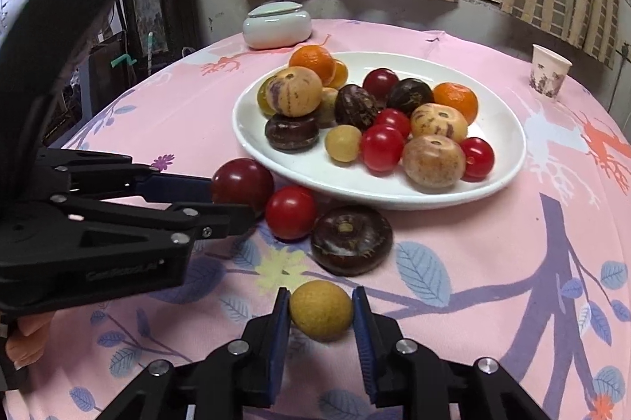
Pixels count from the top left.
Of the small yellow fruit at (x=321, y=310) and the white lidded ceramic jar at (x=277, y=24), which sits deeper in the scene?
white lidded ceramic jar
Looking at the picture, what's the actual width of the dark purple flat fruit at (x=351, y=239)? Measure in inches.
1.7
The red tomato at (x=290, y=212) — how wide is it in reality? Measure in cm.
2.9
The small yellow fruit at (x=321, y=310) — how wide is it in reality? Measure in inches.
1.2
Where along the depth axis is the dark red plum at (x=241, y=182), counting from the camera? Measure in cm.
15.3
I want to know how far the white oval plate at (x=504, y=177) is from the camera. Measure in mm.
140
